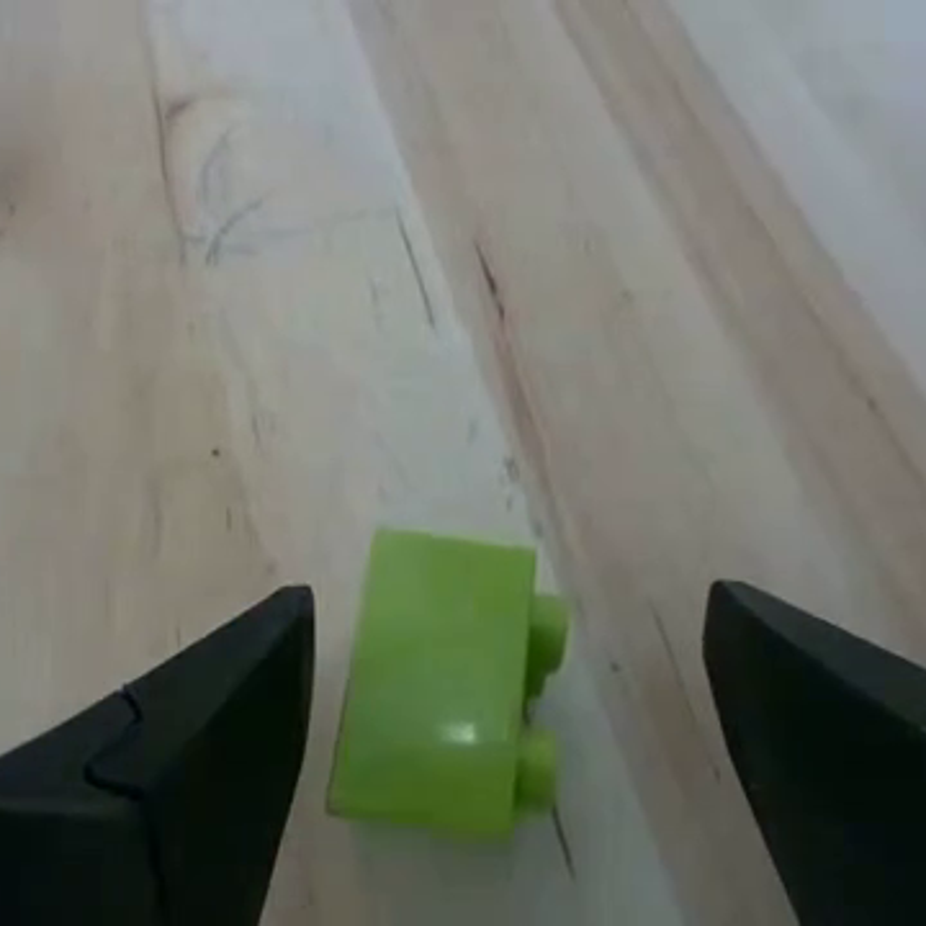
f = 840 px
distance left right from fingers to the lime-green brick at 433,690? (Unit: mm) Answer: left 11
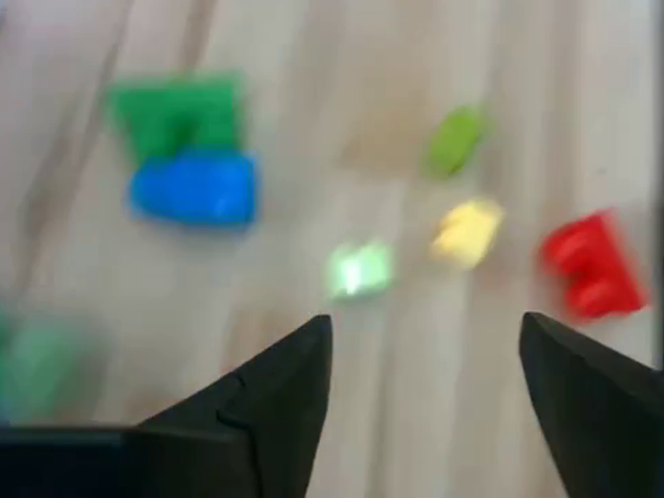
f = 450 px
distance left right from fingers to the loose bricks at 360,271? (Unit: mm) Answer: left 26
